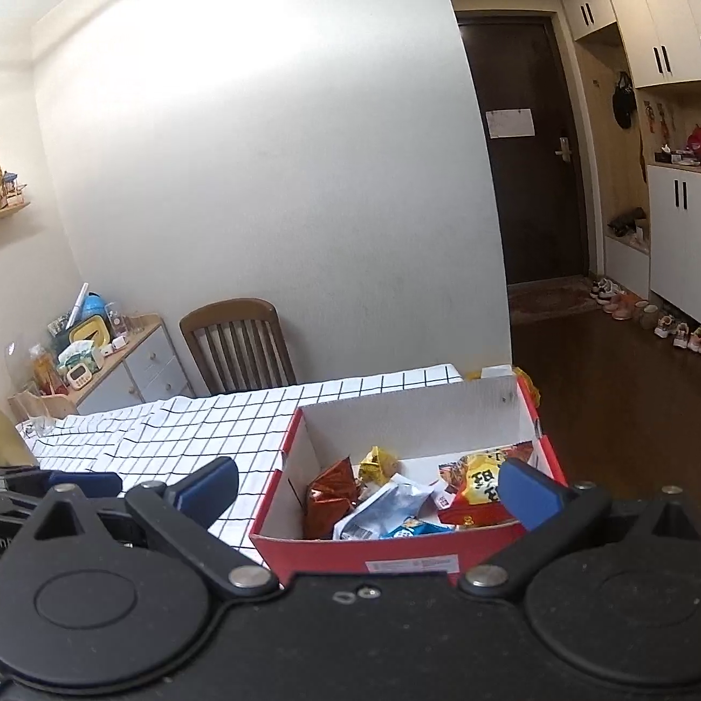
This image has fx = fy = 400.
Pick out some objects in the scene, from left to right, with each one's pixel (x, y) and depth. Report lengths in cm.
- white drawer cabinet: [150, 370]; 128.7 cm
- brown wooden chair: [235, 345]; 143.2 cm
- brown snack bag: [330, 497]; 42.5 cm
- blue snack bag: [411, 527]; 36.6 cm
- red cardboard box: [426, 428]; 49.4 cm
- red yellow snack bag: [473, 478]; 34.7 cm
- dark brown door: [514, 62]; 208.6 cm
- shoe: [681, 339]; 171.3 cm

